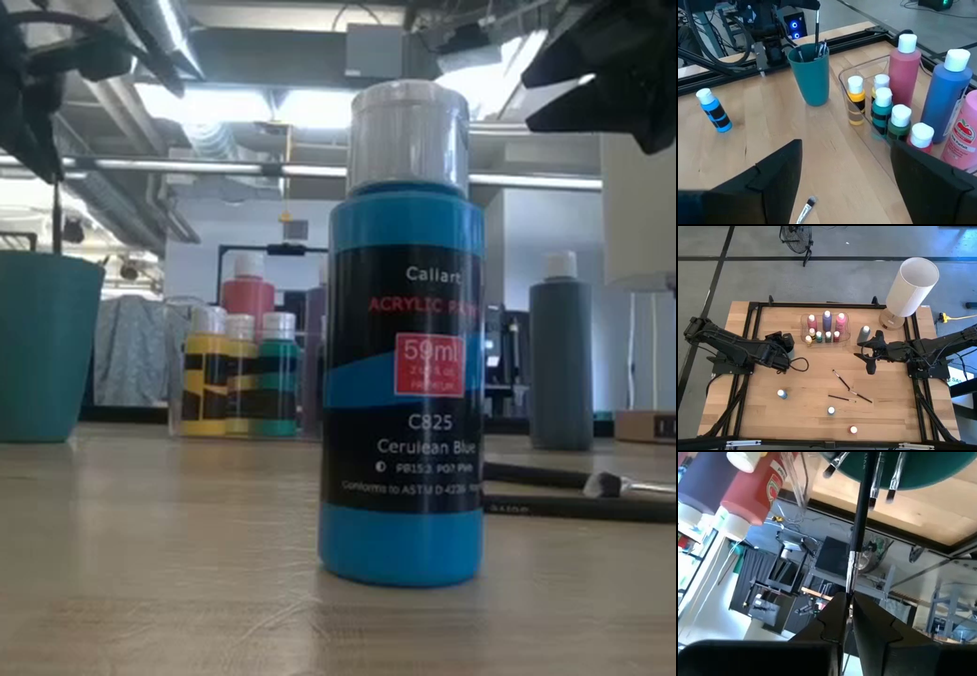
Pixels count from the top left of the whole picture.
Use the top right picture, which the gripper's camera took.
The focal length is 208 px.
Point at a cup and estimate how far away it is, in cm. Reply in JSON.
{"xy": [810, 76], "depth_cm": 41.9}
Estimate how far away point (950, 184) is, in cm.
6.3
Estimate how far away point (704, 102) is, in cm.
39.9
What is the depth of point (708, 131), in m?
0.465
